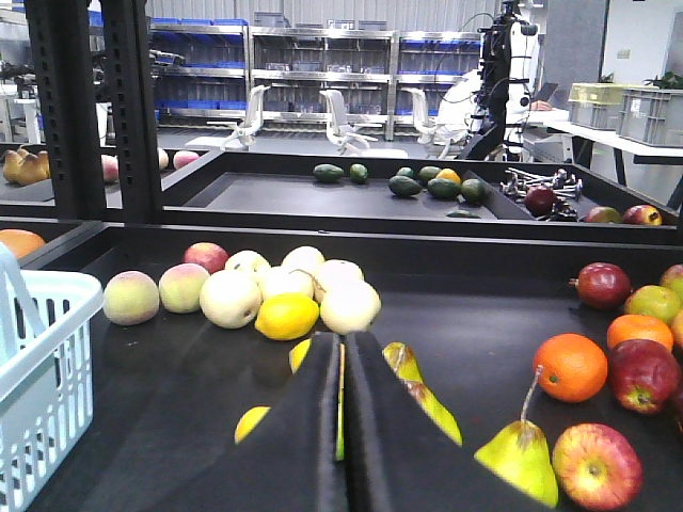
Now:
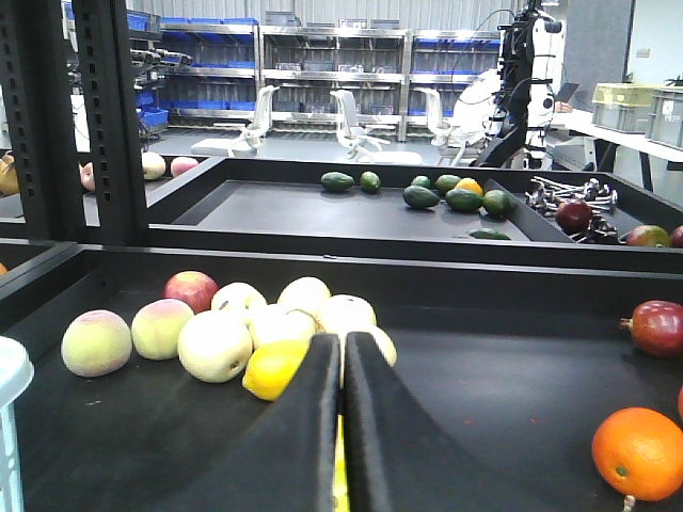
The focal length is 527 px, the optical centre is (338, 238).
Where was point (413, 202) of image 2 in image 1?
[398, 190]
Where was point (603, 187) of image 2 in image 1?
[570, 177]
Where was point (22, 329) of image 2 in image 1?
hidden
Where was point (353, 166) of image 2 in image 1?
[343, 159]
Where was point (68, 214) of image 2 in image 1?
[92, 198]
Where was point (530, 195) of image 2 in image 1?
[504, 184]
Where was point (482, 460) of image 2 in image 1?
[448, 378]
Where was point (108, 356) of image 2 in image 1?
[142, 307]
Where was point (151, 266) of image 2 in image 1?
[168, 239]
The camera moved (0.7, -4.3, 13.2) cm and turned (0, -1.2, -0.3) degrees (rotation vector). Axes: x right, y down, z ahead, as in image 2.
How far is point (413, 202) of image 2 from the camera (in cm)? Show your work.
In image 1: (398, 190)
Lens distortion: small
Corrected for the turn = (398, 190) rotated by (0, 1.2, 0.3) degrees = (409, 190)
Disparity in y = 190 - 202 = -12 px
Pixels from centre = 190 - 238 = -48 px
Depth = (focal length × move down - pixels from centre × move ahead) / disparity = (527 × (-4.3) - (-48) × 13.2) / (-12) = (-2266.1 - (-633.6)) / (-12) = -1632.5 / (-12) = 136.0 cm
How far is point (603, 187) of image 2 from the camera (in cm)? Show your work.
In image 1: (570, 177)
Lens distortion: small
Corrected for the turn = (570, 177) rotated by (0, 1.2, 0.3) degrees = (584, 178)
Disparity in x = 584 - 603 = -19 px
Pixels from centre = 584 - 338 = 246 px
Depth = (focal length × move right - pixels from centre × move ahead) / disparity = (527 × 0.7 - 246 × 13.2) / (-19) = (368.9 - 3247.2) / (-19) = -2878.3 / (-19) = 151.5 cm
